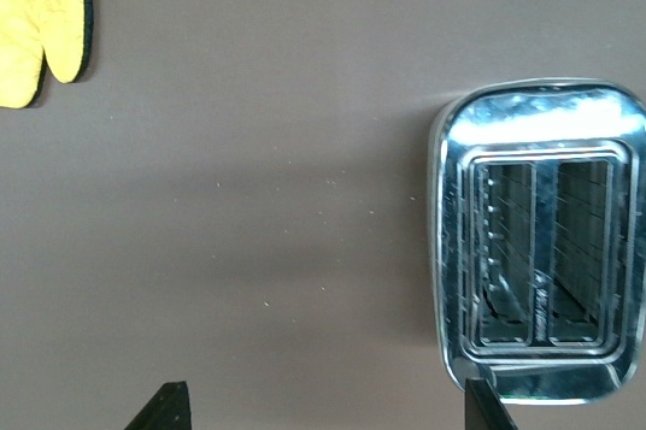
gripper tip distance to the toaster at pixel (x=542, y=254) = 234 millimetres
